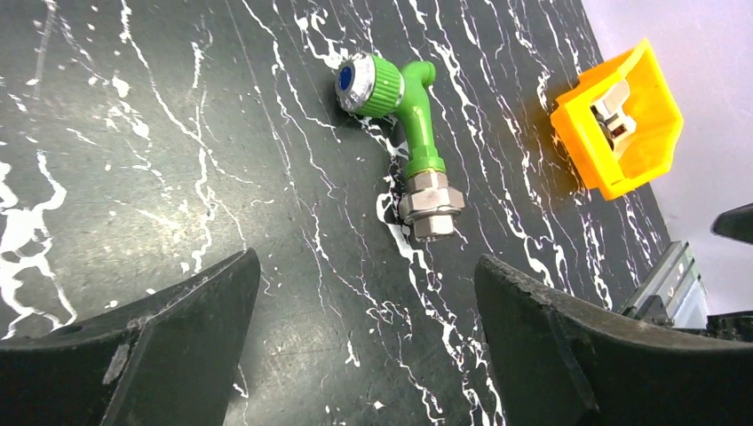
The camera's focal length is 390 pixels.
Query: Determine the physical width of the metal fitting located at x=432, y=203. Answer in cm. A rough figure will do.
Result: ~4 cm
